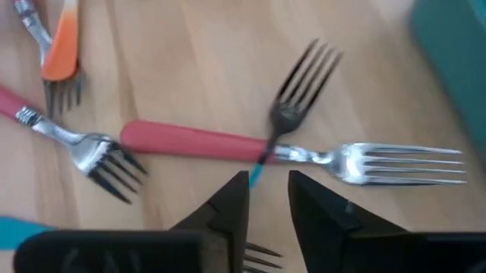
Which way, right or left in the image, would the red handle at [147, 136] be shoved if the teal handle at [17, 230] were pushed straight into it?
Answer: Right
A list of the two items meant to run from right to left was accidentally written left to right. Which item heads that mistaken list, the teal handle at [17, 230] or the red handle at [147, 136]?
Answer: The teal handle
